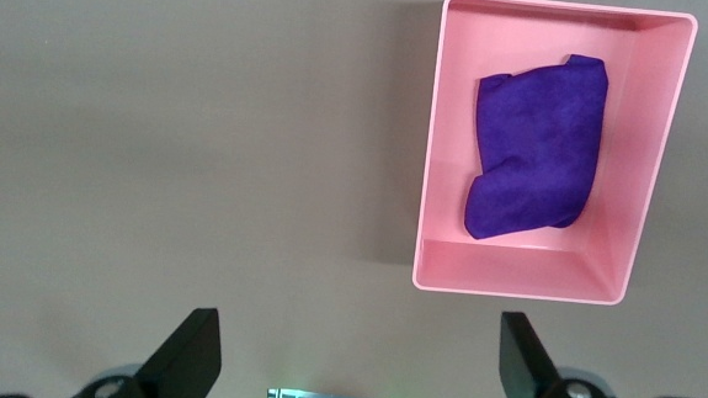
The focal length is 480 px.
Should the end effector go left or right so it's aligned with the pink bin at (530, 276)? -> right
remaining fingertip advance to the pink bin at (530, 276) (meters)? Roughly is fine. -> 0.39
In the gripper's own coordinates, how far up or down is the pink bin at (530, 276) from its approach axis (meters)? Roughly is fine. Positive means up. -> -0.14
